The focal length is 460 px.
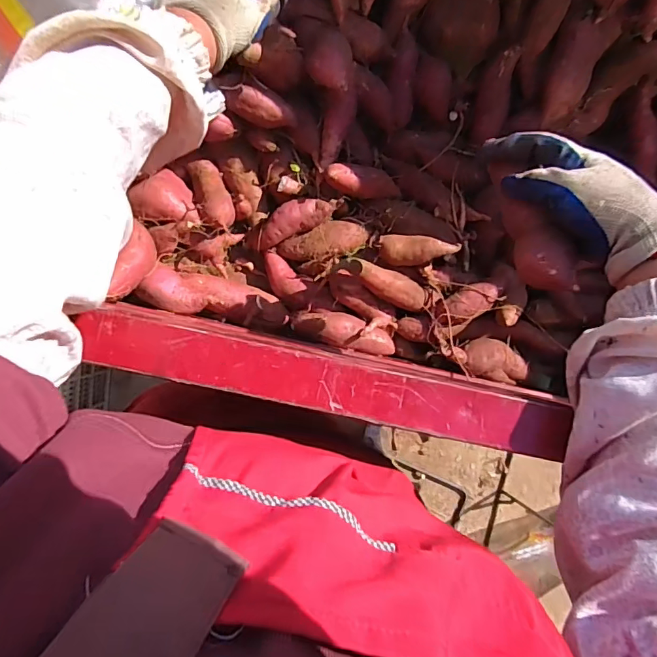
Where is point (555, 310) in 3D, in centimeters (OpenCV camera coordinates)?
(29.8, -2.6, 61.9)

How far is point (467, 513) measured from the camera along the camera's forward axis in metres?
1.353

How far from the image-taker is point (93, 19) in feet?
0.926

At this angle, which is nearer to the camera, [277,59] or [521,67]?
[277,59]

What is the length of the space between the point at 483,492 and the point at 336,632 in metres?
1.313

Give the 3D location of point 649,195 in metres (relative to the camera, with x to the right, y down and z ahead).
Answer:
(0.226, -0.095, 0.326)

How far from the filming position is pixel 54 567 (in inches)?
5.70

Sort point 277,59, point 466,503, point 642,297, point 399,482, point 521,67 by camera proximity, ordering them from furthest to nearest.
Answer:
point 466,503
point 521,67
point 277,59
point 399,482
point 642,297

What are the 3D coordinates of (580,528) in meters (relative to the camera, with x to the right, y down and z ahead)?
(0.156, 0.122, 0.303)

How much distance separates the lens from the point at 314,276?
632mm

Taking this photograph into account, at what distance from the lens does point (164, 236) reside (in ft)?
1.837

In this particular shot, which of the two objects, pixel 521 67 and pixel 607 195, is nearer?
pixel 607 195

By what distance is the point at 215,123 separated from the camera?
1.827ft

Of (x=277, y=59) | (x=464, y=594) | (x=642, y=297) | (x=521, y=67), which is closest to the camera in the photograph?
(x=464, y=594)

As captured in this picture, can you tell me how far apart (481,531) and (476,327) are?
0.903 meters

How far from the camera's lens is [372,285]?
589mm

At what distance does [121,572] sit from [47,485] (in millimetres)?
42

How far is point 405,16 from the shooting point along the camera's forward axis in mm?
589

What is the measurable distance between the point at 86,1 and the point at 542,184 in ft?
1.373

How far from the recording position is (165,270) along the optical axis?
0.575m

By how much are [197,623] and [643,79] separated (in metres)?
0.771

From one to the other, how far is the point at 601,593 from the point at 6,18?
55.3 centimetres

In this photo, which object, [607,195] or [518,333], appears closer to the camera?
[607,195]
